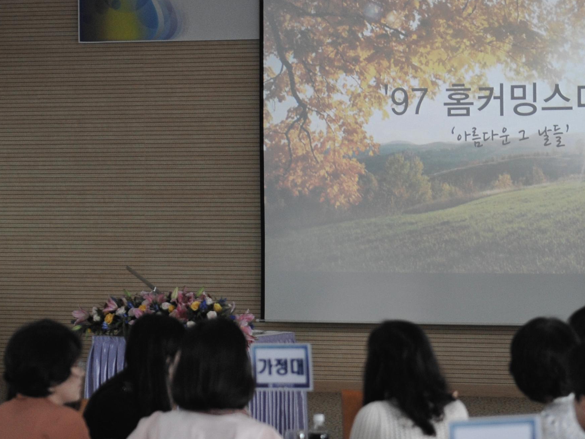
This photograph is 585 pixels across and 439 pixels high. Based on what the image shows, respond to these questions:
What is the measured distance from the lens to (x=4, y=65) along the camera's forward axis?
9.96 metres

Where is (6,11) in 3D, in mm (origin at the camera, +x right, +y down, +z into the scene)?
(-2287, -1677, 9930)

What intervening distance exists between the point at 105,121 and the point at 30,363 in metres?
6.38

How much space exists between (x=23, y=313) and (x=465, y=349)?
11.9 ft

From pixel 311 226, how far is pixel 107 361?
2699mm

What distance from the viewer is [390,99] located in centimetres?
891

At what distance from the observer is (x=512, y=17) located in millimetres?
8561

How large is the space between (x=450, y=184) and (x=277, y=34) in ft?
5.71

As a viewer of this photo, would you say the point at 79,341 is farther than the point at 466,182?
No

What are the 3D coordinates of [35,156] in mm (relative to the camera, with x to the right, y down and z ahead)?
(-2055, -506, 9891)

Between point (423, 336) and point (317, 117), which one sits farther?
point (317, 117)

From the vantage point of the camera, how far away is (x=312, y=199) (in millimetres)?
9122

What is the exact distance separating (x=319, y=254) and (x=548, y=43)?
234 cm

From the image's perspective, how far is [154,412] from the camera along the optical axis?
3.81 m

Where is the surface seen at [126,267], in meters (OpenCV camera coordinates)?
(-1.29, 0.38, 9.55)

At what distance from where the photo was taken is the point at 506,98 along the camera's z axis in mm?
8621

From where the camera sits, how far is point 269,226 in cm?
922

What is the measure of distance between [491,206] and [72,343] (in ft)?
18.3

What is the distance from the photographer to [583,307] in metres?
4.38

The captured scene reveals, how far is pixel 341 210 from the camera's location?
9065 mm

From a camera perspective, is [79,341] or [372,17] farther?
[372,17]
